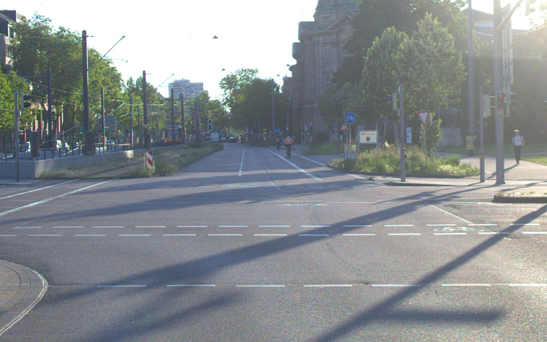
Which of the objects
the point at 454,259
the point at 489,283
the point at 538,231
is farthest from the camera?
the point at 538,231

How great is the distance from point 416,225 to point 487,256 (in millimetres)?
5132

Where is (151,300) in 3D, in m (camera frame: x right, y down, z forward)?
(-1.15, 1.21, 10.97)

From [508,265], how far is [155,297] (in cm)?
473

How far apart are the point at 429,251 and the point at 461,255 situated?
653 millimetres

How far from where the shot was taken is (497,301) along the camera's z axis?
35.8ft

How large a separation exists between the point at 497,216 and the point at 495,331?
13.3 metres

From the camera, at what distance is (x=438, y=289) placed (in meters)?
12.0

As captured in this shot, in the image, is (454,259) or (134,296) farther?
(454,259)

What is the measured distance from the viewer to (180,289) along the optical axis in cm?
1183

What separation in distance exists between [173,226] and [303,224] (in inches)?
90.3

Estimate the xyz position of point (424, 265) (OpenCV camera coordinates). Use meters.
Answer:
(1.82, 1.13, 14.00)

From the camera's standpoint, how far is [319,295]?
11.5m

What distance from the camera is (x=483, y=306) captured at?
10.7 metres

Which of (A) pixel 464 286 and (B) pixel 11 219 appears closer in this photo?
(A) pixel 464 286

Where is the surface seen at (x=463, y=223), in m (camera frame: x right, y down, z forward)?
(3.36, 0.92, 20.63)

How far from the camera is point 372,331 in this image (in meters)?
9.23

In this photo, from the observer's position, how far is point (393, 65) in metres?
69.0

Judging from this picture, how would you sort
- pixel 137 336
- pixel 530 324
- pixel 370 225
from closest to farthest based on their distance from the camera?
1. pixel 137 336
2. pixel 530 324
3. pixel 370 225

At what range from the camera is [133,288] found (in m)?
11.8

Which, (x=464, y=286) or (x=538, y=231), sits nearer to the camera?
(x=464, y=286)

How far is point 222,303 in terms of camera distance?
1078 cm

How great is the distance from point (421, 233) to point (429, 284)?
643 centimetres
